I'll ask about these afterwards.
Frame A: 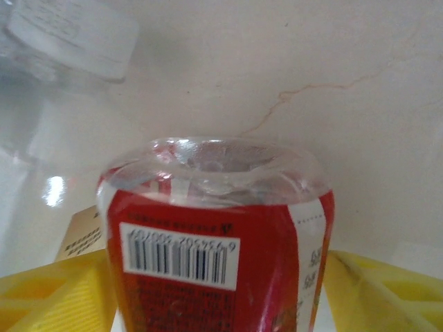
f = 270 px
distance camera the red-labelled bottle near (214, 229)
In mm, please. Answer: 55 millimeters
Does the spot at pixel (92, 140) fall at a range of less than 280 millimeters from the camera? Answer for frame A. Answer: yes
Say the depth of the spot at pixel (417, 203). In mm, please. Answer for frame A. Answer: 97 millimeters
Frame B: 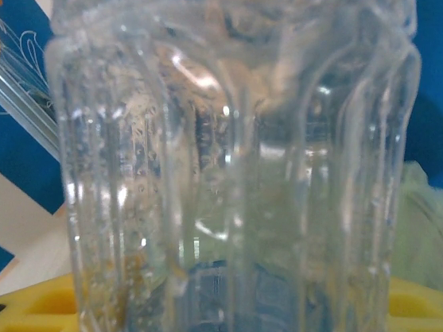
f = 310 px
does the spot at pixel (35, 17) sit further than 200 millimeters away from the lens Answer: yes
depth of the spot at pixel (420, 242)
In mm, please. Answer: 215 millimeters
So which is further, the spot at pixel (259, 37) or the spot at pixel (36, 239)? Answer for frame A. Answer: the spot at pixel (36, 239)
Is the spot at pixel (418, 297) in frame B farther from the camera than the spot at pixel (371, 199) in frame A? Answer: no
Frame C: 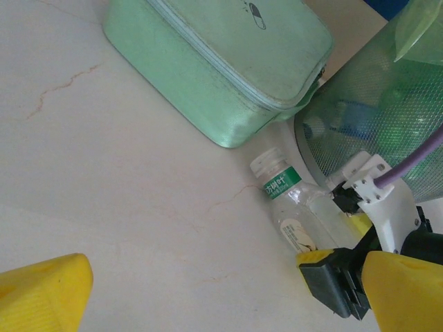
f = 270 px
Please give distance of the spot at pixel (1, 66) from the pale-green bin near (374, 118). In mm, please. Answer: 369 millimeters
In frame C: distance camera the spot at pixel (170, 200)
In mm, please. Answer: 260 millimeters
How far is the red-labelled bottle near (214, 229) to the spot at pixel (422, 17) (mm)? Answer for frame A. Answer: 91 millimeters
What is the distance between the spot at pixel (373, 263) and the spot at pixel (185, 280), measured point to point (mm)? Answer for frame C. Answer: 181 millimeters
